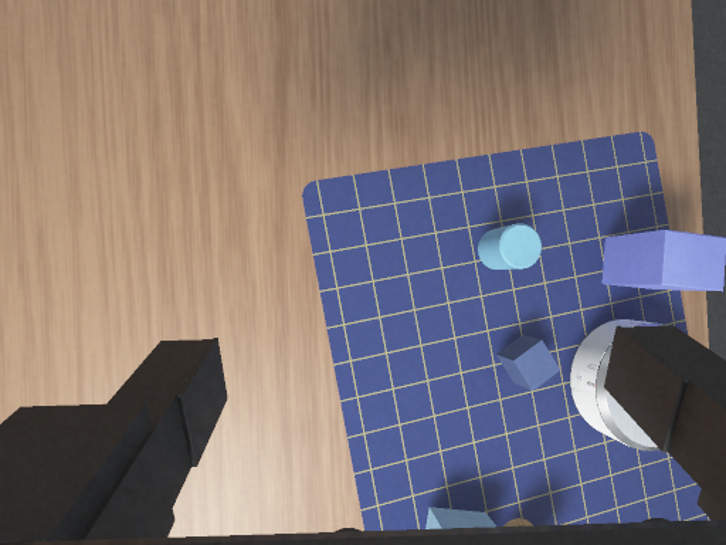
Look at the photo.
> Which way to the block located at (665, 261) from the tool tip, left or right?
right
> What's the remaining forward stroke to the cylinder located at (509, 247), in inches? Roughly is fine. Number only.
6
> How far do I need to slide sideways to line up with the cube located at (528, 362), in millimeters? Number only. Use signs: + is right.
95
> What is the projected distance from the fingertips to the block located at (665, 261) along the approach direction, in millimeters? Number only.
143
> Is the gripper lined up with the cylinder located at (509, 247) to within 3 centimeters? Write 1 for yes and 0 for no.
0
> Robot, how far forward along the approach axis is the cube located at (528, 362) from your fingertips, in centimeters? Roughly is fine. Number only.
14
